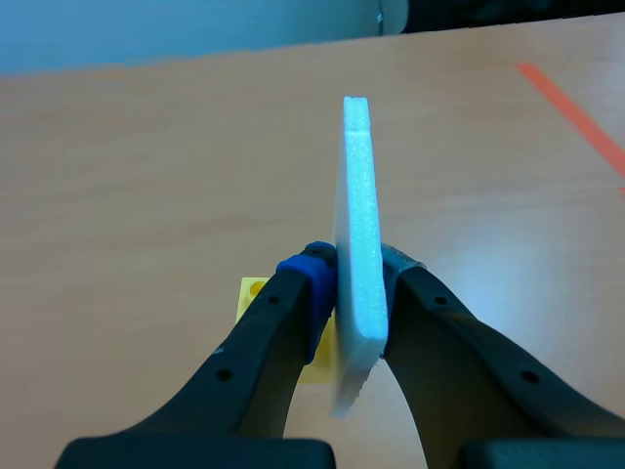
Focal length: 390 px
**Tell me how far into the scene the white card at (x=358, y=195) sits, measured from the camera.**
93 mm

**If I'm looking through this camera, how far away is the spot at pixel (x=515, y=271)?**
229 mm

**Is the spot at pixel (x=597, y=191) more remote from the camera than the spot at pixel (x=224, y=303)?**
yes

